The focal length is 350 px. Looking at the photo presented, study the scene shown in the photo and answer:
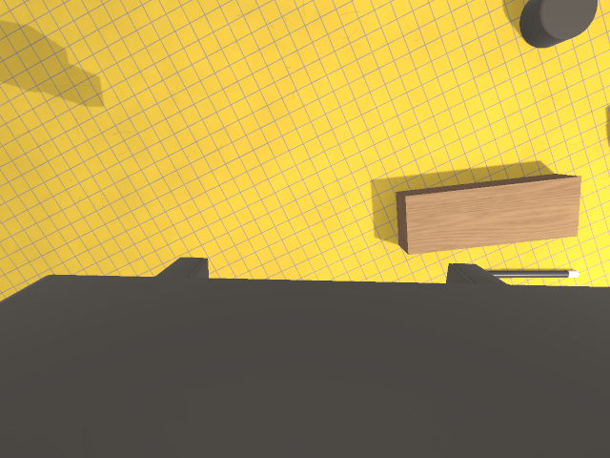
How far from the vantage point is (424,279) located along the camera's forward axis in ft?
1.123

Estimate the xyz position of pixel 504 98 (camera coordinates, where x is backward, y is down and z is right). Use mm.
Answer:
(-305, -114, 174)

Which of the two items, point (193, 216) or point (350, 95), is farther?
point (193, 216)

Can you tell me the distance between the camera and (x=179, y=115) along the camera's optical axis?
1.003 ft

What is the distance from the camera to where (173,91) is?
301mm

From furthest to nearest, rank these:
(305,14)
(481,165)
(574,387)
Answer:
(481,165) → (305,14) → (574,387)

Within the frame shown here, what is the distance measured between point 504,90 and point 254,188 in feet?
0.774

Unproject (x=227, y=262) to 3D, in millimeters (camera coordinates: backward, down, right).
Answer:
(-336, 33, -75)

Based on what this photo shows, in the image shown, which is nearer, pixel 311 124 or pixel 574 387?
pixel 574 387

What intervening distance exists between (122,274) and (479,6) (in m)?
0.396

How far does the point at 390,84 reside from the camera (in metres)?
0.301

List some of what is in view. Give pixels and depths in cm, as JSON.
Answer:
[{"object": "pen", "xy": [536, 274], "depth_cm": 33.5}, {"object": "block", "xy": [488, 213], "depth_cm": 29.6}, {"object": "cylinder", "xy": [555, 20], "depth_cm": 26.6}]

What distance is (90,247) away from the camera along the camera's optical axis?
33.2cm

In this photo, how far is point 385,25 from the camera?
11.46 inches

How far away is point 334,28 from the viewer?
291mm

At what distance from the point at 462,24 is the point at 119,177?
0.325 m

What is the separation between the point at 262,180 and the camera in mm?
319

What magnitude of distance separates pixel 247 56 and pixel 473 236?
0.806 feet
